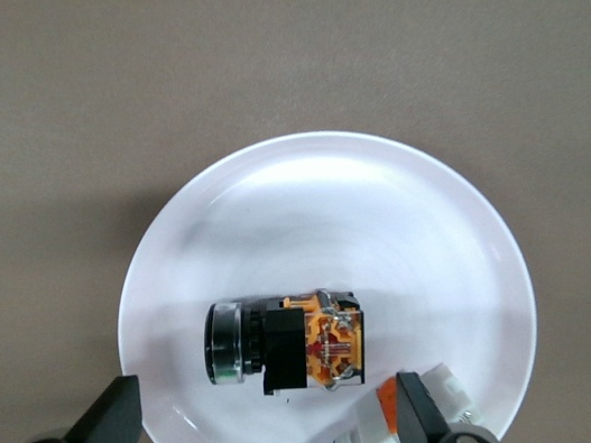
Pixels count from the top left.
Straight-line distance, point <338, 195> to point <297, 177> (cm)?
2.0

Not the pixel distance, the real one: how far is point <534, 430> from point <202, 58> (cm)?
24.6

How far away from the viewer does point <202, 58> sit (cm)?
19.4

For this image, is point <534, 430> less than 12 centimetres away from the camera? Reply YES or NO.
NO

